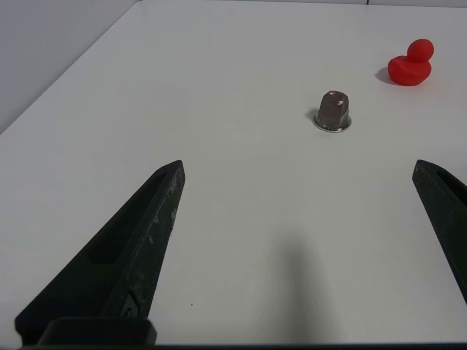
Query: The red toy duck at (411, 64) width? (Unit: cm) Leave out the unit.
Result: 3.8
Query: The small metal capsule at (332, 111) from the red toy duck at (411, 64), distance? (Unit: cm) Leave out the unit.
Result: 14.8
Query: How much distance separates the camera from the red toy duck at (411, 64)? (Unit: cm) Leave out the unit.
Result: 38.9
